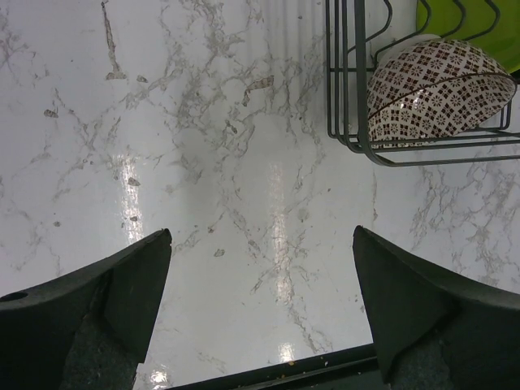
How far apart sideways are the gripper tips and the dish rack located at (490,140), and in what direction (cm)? Close to 26 cm right.
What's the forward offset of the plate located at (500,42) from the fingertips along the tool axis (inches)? Close to 7 in.
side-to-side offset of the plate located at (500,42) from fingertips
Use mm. Estimate: 186 mm right.
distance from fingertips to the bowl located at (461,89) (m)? About 0.24 m.
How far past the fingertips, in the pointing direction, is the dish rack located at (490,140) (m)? Something like 0.20 m.
